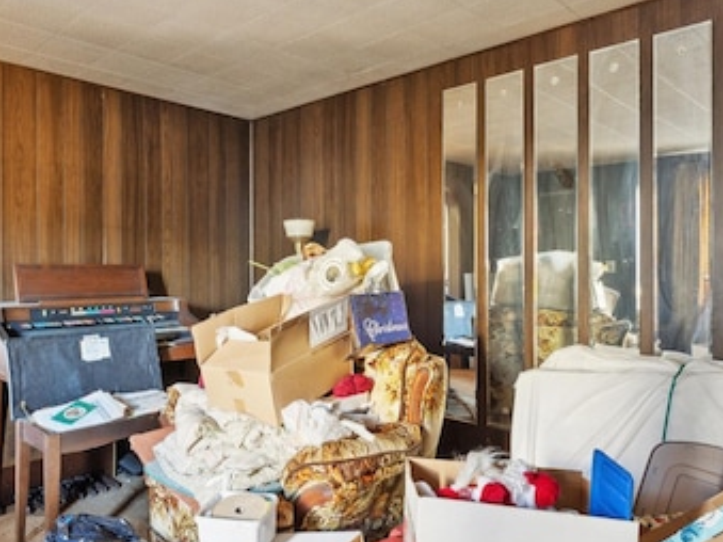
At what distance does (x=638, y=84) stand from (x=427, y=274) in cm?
142

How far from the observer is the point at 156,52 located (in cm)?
306

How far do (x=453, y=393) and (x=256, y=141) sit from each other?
2.42 meters

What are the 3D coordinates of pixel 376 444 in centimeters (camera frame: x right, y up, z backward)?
(3, -56, -187)

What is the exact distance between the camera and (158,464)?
2015 mm

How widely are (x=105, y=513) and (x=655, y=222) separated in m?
2.92

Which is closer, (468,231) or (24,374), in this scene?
(24,374)

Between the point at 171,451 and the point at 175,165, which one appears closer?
the point at 171,451

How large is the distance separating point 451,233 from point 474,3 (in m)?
1.24

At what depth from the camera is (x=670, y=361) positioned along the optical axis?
8.03 feet

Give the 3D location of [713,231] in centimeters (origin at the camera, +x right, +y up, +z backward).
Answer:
(148, 17, -269)

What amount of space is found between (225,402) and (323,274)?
68 cm

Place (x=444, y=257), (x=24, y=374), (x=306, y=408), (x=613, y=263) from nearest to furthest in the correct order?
(x=306, y=408) → (x=24, y=374) → (x=613, y=263) → (x=444, y=257)

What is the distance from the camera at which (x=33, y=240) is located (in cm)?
314

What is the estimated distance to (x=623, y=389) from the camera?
2.34 metres

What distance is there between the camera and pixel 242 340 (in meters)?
2.21

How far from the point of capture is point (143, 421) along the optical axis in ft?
8.27

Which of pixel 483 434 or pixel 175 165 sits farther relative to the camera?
pixel 175 165

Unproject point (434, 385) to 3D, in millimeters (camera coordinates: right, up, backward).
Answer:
(256, -432, -2217)

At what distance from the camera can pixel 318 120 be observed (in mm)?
4048

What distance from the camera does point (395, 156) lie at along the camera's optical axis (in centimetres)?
366

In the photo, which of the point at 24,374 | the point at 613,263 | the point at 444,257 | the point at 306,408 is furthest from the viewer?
the point at 444,257

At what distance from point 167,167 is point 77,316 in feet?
4.54
